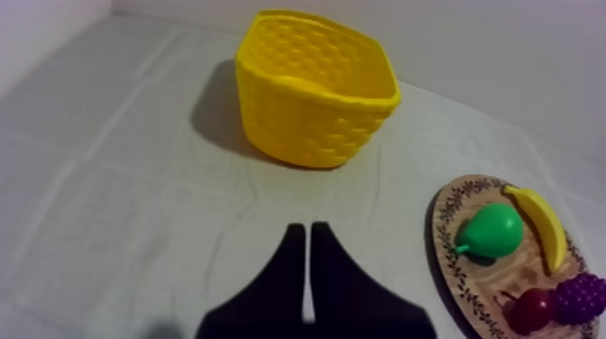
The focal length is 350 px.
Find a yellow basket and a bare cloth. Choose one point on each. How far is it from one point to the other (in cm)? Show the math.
Yellow basket: pixel (307, 127), depth: about 37.5 cm
Bare cloth: pixel (136, 180), depth: about 35.4 cm
Difference in the image plane: about 19.6 cm
Depth difference = 37.5 - 35.4 = 2.1 cm
Distance = sqrt(difference in the image plane^2 + depth difference^2) = sqrt(19.6^2 + 2.1^2) = 19.7 cm
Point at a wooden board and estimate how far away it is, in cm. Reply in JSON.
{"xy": [447, 261], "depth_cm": 36.4}
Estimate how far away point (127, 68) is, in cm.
50.3
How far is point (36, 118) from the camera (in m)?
0.374
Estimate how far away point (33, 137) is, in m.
0.351
